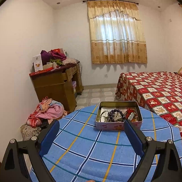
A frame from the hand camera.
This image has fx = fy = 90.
Please tell me the depth of the spot at (x=94, y=113) as seen from the camera.
44.4 centimetres
Please tell me the depth of the open pink tin at (x=118, y=126) as seen from the camera.
31.2 centimetres
Please tell me the depth of the spot at (x=127, y=52) as seen from the camera.
185.8 centimetres
